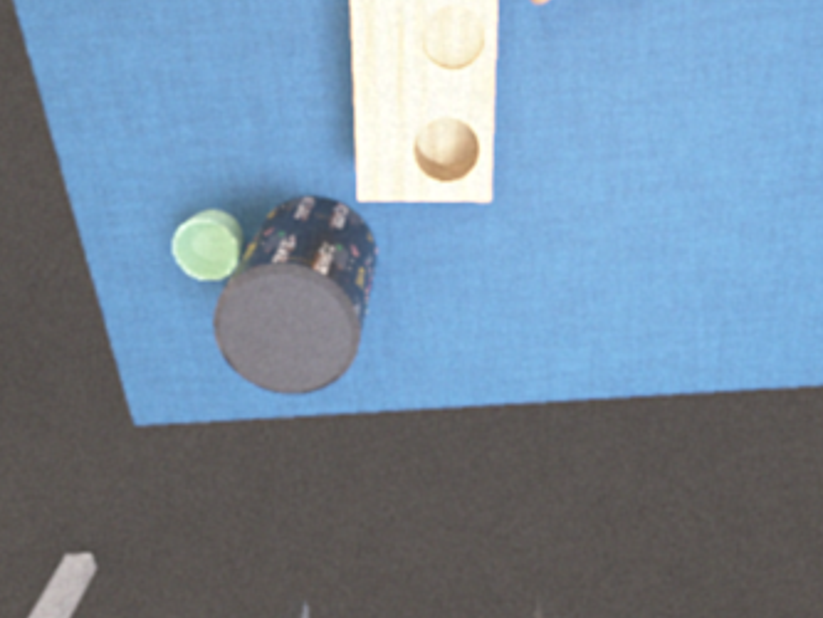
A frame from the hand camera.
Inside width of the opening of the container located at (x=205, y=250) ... 3.6 cm
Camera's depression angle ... 64°
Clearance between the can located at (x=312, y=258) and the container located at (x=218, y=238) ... 0.7 cm
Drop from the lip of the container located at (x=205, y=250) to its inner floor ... 2.0 cm
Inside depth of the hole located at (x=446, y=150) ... 3.4 cm
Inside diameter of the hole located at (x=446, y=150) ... 3.4 cm
